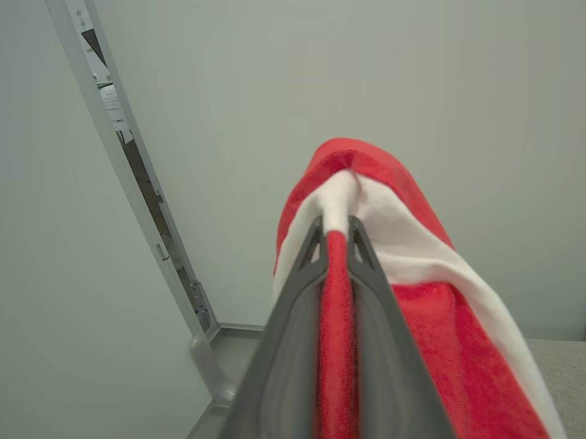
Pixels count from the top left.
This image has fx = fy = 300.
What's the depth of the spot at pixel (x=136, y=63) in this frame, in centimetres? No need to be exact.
66 centimetres
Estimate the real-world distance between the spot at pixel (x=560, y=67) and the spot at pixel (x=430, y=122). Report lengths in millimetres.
198 millimetres
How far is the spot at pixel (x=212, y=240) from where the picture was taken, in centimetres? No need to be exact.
80 centimetres
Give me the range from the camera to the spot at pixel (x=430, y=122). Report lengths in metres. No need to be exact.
0.48 metres
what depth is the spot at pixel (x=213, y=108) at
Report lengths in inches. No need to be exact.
25 inches
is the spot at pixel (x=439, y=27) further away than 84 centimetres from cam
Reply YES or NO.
NO
